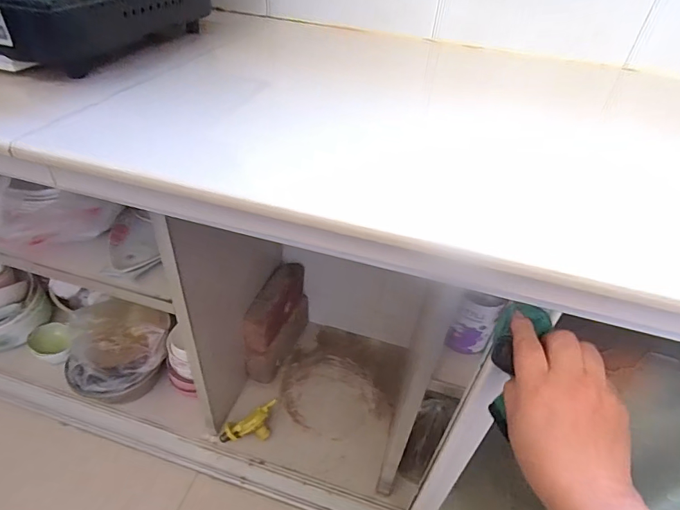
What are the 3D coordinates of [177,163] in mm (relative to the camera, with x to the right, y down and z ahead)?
(-256, -143, 660)

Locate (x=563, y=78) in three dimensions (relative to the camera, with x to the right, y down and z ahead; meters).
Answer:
(0.381, -0.302, 0.726)

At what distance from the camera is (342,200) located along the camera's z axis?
0.869m

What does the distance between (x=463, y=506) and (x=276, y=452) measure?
438mm

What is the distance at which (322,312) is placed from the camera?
3.756ft

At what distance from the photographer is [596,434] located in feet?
0.921

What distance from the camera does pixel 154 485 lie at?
83.2 cm

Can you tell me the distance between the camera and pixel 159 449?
0.883 meters

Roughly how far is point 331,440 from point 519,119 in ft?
2.477

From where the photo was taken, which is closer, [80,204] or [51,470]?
[80,204]

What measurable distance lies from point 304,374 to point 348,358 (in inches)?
5.08

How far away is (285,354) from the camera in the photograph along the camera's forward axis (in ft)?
3.581

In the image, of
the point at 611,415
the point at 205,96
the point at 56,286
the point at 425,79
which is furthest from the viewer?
the point at 56,286

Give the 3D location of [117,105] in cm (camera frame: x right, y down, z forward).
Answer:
(-29.0, -19.5, 54.9)

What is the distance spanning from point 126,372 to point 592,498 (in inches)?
34.76

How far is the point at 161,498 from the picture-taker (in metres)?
0.812

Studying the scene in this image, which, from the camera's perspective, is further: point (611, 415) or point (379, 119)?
point (379, 119)

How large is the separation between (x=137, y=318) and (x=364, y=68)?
69.1 cm

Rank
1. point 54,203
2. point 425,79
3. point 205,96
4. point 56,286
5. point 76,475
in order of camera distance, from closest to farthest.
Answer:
point 54,203 → point 205,96 → point 425,79 → point 76,475 → point 56,286

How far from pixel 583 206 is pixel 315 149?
1.931 ft

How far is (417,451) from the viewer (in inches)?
33.64

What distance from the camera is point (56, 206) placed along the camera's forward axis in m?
0.608
